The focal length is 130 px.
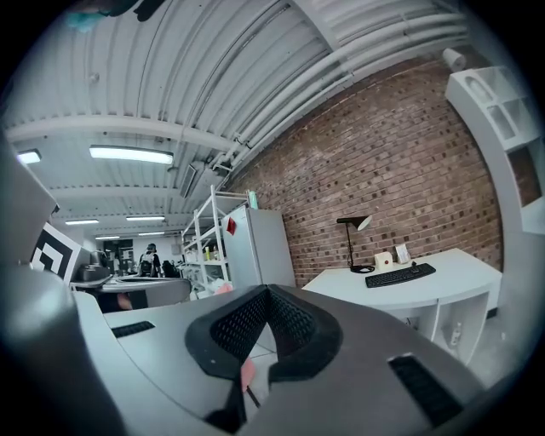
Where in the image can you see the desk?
(426, 289)

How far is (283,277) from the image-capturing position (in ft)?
4.07

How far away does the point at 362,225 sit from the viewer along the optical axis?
2.715 feet

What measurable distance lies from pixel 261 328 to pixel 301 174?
144.4 centimetres

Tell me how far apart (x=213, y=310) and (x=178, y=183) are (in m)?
3.26

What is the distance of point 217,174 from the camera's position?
2.11 metres

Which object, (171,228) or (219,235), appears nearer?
(219,235)

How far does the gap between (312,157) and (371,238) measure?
3.172 ft

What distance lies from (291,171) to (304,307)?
152.2 cm

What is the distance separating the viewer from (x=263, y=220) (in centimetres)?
125.2

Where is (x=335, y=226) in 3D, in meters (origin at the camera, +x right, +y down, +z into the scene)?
(0.602, 0.054, 1.128)

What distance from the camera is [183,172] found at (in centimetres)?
217.5

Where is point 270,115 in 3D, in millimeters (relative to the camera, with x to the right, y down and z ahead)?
(-13, -1260, 1294)

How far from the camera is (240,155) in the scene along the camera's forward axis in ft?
5.61

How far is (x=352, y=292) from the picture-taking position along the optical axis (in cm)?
61.4

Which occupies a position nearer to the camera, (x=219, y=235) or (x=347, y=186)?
(x=347, y=186)

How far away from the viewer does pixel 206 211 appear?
1.86 meters

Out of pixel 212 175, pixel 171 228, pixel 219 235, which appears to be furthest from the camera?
pixel 171 228
